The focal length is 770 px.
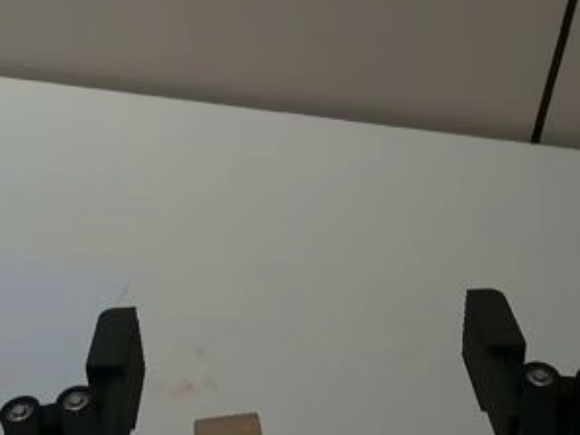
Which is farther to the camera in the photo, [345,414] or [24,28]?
[24,28]

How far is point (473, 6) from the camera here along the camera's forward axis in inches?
15.94

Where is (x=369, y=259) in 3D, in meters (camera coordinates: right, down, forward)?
(0.036, 0.018, 0.352)

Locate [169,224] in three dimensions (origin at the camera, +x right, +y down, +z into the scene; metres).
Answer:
(-0.055, 0.003, 0.357)

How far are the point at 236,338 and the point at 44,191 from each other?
12.1 cm

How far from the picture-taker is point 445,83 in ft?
1.412

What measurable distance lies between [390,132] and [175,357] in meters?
0.182

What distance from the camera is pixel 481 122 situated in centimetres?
44.0

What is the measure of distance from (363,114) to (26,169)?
0.189 m

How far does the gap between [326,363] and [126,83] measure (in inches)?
9.09

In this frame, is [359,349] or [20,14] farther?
[20,14]

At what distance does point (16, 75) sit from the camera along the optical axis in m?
0.461

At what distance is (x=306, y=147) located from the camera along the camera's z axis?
1.325 ft

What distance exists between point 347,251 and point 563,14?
0.177 metres

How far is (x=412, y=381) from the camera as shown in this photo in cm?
30.7

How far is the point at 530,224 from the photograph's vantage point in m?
0.371

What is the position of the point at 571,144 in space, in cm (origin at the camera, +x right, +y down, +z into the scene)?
(16.2, -4.3, 44.2)

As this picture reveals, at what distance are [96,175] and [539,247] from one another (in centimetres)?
21.3

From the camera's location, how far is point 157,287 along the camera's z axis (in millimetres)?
333

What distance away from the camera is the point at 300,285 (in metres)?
0.339
